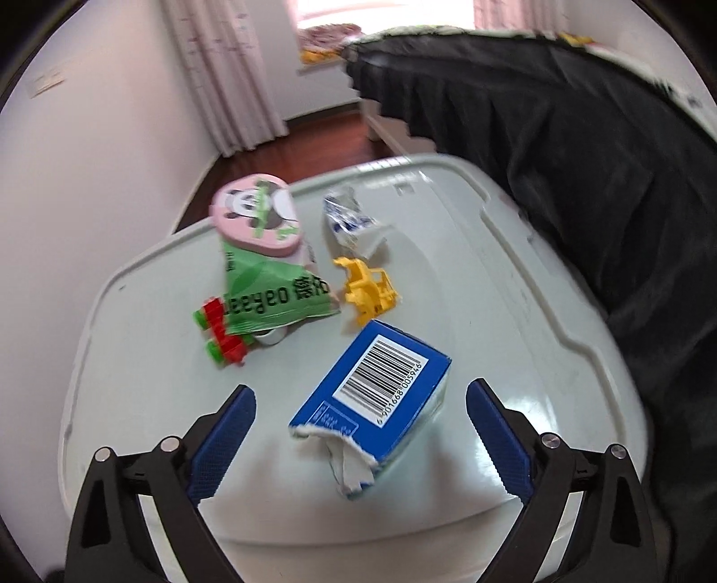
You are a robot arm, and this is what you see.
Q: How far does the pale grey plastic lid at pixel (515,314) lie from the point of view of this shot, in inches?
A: 7.3 in
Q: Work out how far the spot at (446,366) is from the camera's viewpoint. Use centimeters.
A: 12.1 cm
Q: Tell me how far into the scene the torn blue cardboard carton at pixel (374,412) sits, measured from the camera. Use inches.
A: 4.5 in
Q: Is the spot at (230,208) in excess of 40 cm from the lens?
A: no
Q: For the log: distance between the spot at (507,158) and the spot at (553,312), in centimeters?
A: 20.0 cm
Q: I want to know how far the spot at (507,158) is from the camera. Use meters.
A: 0.254 m
